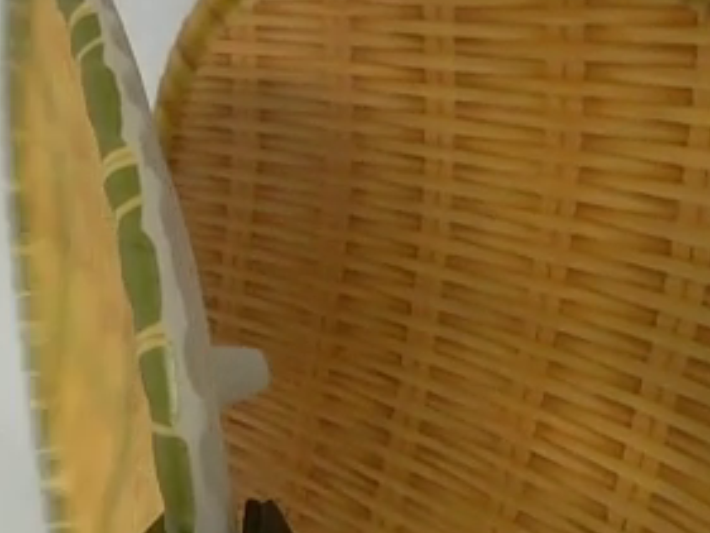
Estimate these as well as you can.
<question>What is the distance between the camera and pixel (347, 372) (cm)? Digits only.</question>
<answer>23.4</answer>
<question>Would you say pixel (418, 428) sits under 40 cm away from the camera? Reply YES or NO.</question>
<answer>YES.</answer>
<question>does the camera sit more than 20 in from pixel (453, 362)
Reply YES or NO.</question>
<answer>NO.</answer>
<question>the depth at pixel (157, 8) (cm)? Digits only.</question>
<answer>32.4</answer>
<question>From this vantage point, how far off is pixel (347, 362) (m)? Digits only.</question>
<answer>0.234</answer>
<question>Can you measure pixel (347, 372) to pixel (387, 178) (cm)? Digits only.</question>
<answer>4.6</answer>
